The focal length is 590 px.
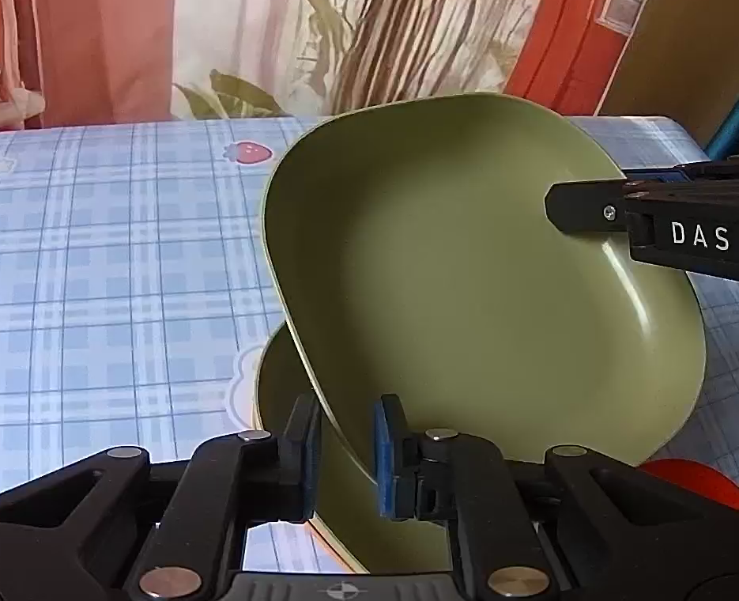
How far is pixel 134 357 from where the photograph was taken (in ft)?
0.826

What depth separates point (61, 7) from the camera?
0.344 meters

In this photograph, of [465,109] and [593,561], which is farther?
[465,109]

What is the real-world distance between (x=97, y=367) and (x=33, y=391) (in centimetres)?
3.2

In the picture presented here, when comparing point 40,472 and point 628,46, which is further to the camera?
point 628,46

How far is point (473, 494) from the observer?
0.082 metres

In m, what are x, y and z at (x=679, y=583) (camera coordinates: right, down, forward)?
(0.036, 0.034, 0.057)

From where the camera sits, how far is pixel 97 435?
22.6 centimetres

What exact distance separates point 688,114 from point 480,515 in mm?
635

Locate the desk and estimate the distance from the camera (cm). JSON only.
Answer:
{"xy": [0, 272], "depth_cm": 25.6}

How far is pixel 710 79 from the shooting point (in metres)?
0.524

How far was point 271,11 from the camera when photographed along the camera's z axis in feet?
1.276

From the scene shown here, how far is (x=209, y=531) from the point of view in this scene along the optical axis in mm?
69

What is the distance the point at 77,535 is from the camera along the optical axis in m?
0.065

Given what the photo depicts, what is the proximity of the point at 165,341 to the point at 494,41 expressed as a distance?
1.117 ft

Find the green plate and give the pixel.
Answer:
(474, 304)

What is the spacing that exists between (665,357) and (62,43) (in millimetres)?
429

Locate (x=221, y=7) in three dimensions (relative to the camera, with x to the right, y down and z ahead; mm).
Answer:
(-104, -207, 378)

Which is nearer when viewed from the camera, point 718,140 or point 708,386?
point 708,386
